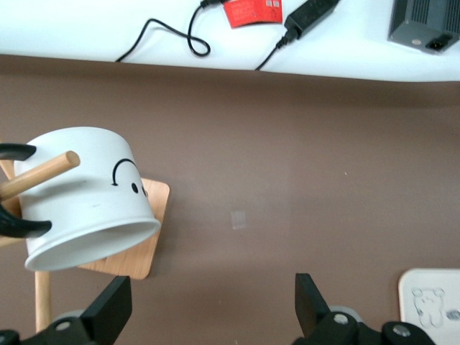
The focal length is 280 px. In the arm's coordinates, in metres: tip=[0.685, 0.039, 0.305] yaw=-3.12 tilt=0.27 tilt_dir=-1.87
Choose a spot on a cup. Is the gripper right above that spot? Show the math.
Cup: pixel (96, 208)
Spot straight below the gripper: (211, 242)
Error right in the image ~ -0.079 m
Error up in the image ~ 0.046 m
Image right, in the arm's axes = (cos(yaw), sin(yaw)) = (cos(-3.12), sin(-3.12)) = (-1.000, -0.022)
Image up, in the arm's axes = (-sin(yaw), cos(yaw)) = (0.022, -1.000)
Move = error right * image right + error up * image up = -0.079 * (-1.000, -0.022) + 0.046 * (0.022, -1.000) = (0.080, -0.044) m
Target = tip + move = (0.685, 0.039) + (0.080, -0.044) = (0.765, -0.005) m
Length of the move = sqrt(0.080**2 + (-0.044)**2) = 0.091 m
Lined up (within 0.02 m)? 0.091 >= 0.02, so no
